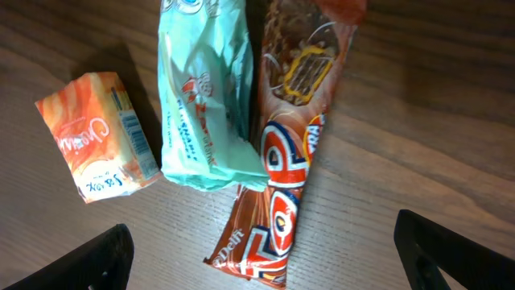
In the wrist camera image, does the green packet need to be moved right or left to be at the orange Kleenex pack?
Left
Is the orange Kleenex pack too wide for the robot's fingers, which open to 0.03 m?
Yes
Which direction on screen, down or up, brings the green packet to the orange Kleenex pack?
Up
